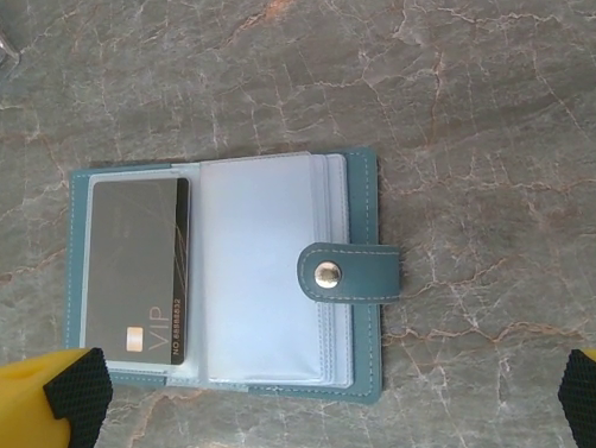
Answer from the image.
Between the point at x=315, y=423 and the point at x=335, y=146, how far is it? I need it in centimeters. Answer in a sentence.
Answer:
The direct distance between the point at x=335, y=146 and the point at x=315, y=423 works out to 11.8 centimeters.
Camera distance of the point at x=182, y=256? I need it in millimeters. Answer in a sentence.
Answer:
From the lens, the point at x=182, y=256 is about 219 millimeters away.
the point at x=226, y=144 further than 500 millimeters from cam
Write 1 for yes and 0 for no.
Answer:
0
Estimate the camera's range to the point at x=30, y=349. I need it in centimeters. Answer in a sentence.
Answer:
The point at x=30, y=349 sits 25.8 centimeters from the camera.
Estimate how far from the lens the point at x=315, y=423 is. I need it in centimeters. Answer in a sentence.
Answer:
Relative to the camera, the point at x=315, y=423 sits at a depth of 19.9 centimeters.
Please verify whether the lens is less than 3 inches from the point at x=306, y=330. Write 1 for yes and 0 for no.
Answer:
0
